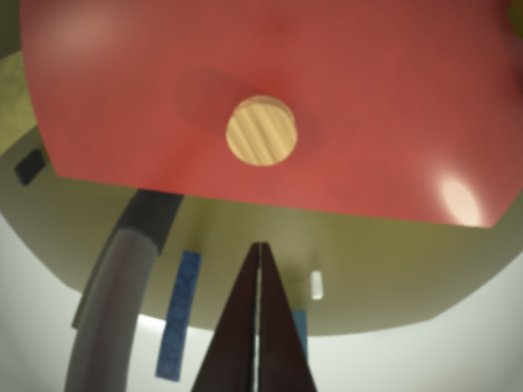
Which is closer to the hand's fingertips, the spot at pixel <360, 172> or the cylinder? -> cylinder
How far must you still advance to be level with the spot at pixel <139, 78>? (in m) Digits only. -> 0.099
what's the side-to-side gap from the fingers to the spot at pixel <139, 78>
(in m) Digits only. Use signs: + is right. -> -0.117
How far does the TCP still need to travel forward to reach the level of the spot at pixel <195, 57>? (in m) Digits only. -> 0.097
